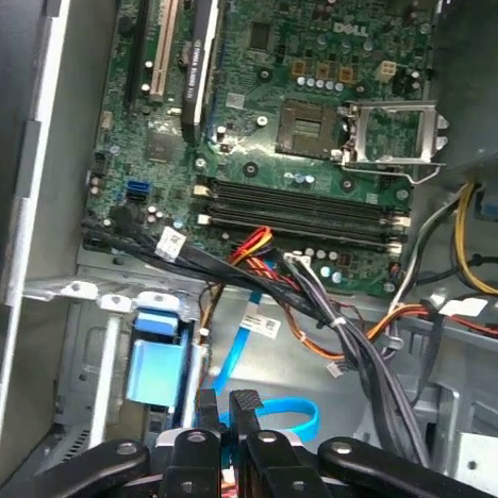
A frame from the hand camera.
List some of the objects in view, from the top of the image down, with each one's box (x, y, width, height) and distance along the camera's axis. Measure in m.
1. metal CPU socket bracket: [337, 101, 111, 84], 0.322 m
2. black RAM slot: [210, 180, 182, 38], 0.316 m
3. black cable bundle: [82, 208, 240, 111], 0.274 m
4. black RAM slot: [211, 210, 183, 42], 0.313 m
5. black cable bundle: [288, 262, 141, 204], 0.221 m
6. blue plastic latch: [134, 309, 45, 27], 0.178 m
7. blue plastic latch: [127, 339, 58, 69], 0.182 m

